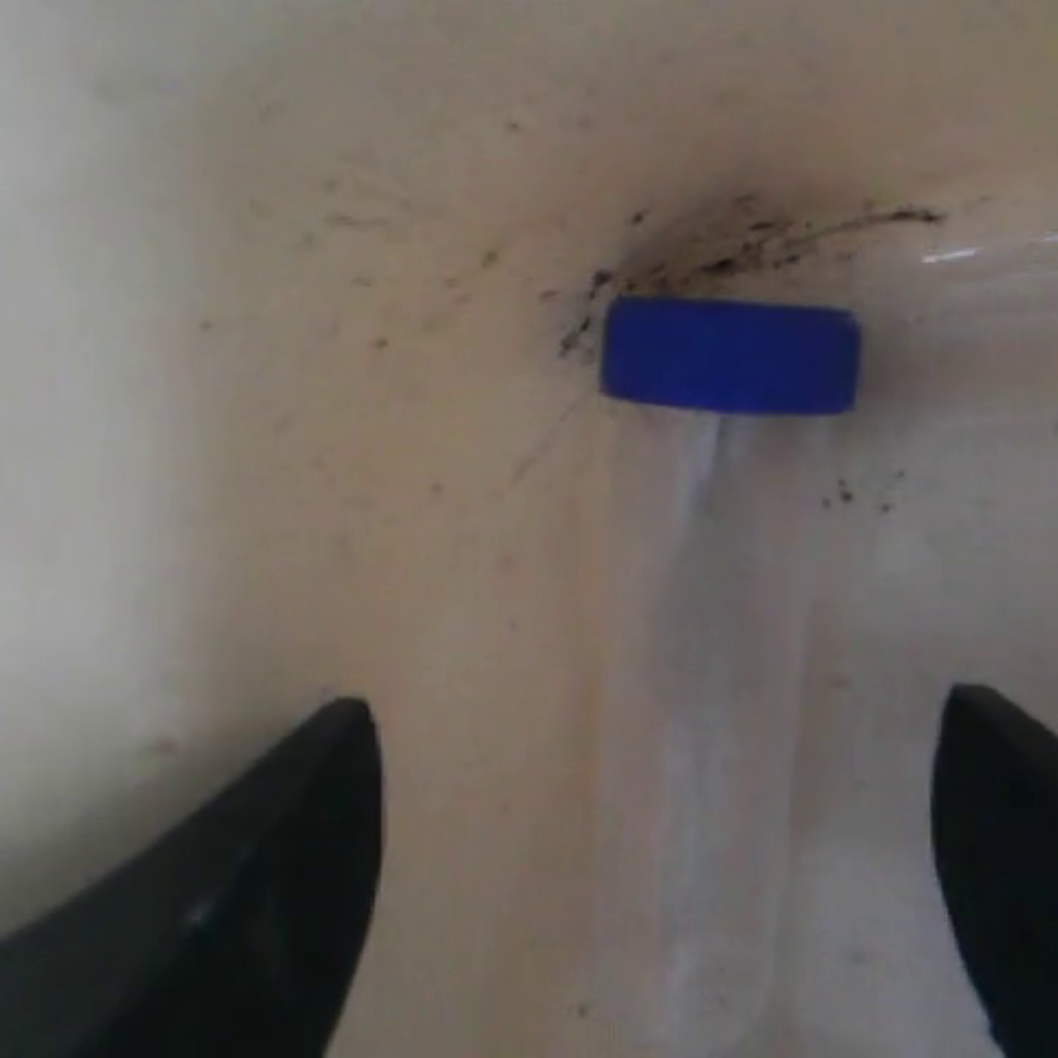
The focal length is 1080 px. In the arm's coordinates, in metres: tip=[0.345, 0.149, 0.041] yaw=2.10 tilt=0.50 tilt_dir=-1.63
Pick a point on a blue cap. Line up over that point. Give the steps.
Blue cap: pixel (737, 358)
Going straight down, the gripper lands at: (757, 686)
Error right in the image ≈ 0.004 m
Error up in the image ≈ 0.046 m
Image right, in the arm's axes = (cos(yaw), sin(yaw)) = (cos(2.10), sin(2.10)) = (-0.505, 0.863)
Image up, in the arm's axes = (-sin(yaw), cos(yaw)) = (-0.863, -0.505)
Move = error right × image right + error up × image up = 0.004 × (-0.505, 0.863) + 0.046 × (-0.863, -0.505) = (-0.042, -0.020) m
Goal = tip + move = (0.345, 0.149) + (-0.042, -0.020) = (0.303, 0.129) m
Length of the move = √((-0.042)² + (-0.020)²) = 0.047 m
Lined up before the move (within 0.02 m)? 0.047 ≥ 0.02, so no
